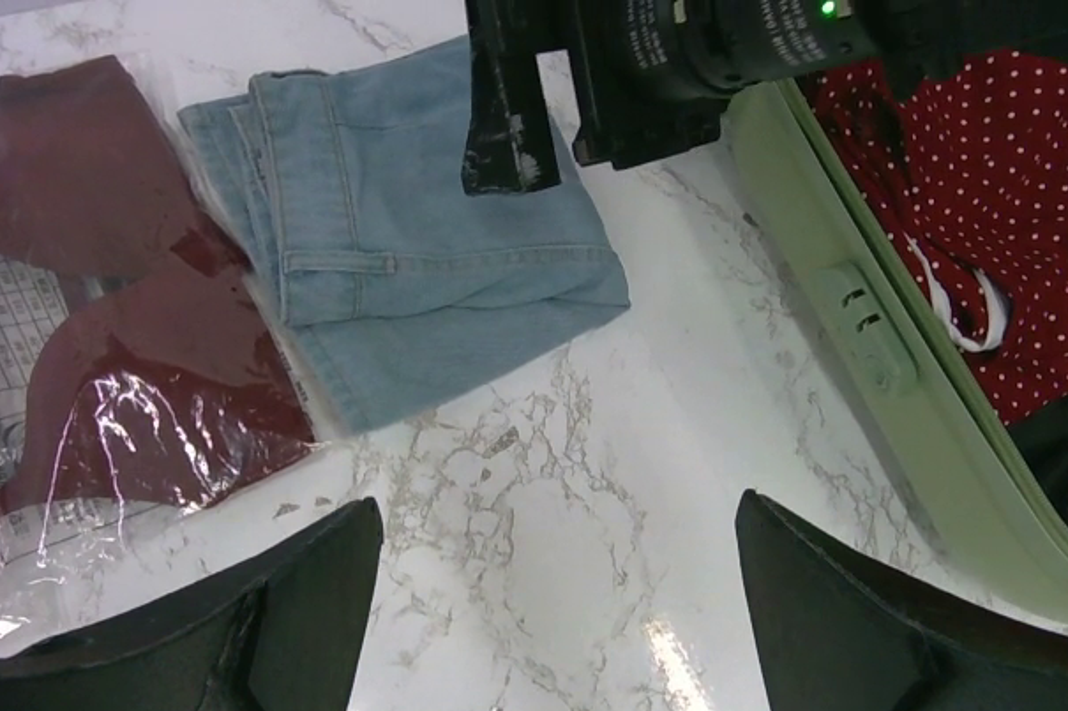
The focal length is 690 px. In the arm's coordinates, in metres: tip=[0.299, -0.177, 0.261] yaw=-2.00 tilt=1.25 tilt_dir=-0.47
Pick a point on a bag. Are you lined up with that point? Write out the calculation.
Bag: pixel (133, 337)
Where the gripper would land if it went straight down: (507, 623)
Offset right in the image ≈ -0.210 m
Offset up in the image ≈ 0.144 m
Image right, in the arm's axes = (cos(yaw), sin(yaw)) = (cos(-2.00), sin(-2.00)) = (-0.416, -0.909)
Image up, in the arm's axes = (-sin(yaw), cos(yaw)) = (0.909, -0.416)
Move = offset right × image right + offset up × image up = -0.210 × (-0.416, -0.909) + 0.144 × (0.909, -0.416) = (0.218, 0.131) m
Target = tip + move = (0.299, -0.177) + (0.218, 0.131) = (0.517, -0.046) m
Distance to move = √(0.218² + 0.131²) = 0.254 m
Lined up (within 0.02 m)? 0.254 ≥ 0.02, so no
